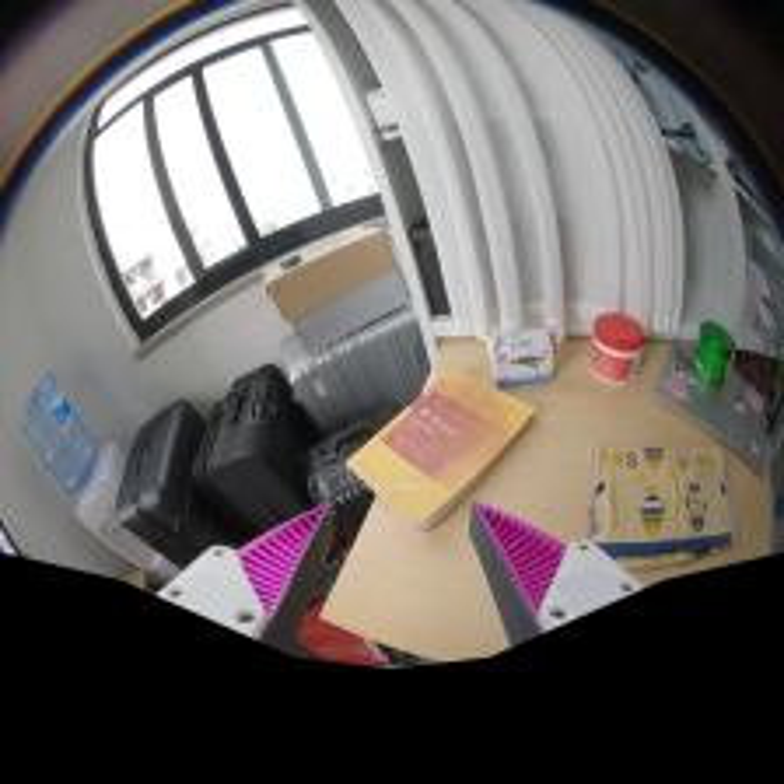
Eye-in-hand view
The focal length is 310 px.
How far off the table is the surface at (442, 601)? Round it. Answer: 0 centimetres.
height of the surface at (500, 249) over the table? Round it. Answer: 20 centimetres.
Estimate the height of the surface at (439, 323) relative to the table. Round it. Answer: 5 centimetres.
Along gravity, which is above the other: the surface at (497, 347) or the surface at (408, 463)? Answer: The surface at (497, 347).
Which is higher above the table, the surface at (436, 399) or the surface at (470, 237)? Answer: The surface at (470, 237).
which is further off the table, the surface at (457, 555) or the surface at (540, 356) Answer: The surface at (540, 356).
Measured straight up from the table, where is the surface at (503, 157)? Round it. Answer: 35 centimetres.
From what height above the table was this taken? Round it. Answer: 34 centimetres.
